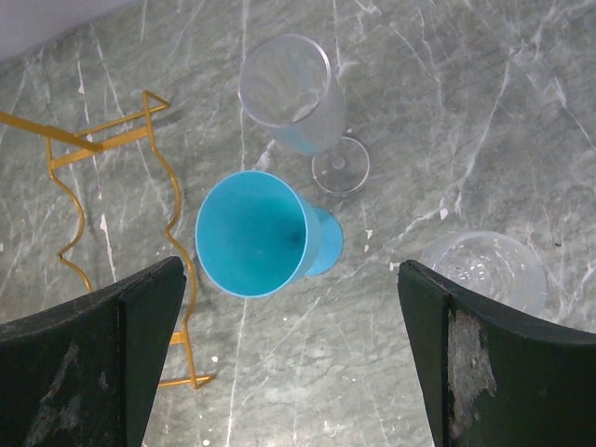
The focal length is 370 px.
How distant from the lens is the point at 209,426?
0.42 metres

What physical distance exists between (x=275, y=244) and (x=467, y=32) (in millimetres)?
300

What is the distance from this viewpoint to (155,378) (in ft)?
0.40

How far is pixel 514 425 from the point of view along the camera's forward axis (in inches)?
2.84

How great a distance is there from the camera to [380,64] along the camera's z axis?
401 millimetres

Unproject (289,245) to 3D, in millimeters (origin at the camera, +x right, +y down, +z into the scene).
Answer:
(-15, 24, 353)

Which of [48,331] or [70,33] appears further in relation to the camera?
[70,33]

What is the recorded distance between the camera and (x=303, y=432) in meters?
0.39

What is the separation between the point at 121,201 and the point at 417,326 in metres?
0.45

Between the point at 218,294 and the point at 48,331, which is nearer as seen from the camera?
the point at 48,331

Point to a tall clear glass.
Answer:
(291, 93)

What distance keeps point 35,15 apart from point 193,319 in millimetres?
454

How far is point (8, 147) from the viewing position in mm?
527

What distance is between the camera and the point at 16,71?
1.759ft

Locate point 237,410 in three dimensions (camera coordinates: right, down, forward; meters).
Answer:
(-0.077, 0.213, 0.409)

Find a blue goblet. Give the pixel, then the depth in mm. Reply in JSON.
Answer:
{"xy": [257, 233], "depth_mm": 310}

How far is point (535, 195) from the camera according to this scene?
35.3 centimetres

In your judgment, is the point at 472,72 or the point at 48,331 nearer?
the point at 48,331

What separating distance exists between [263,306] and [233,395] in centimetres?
10.6
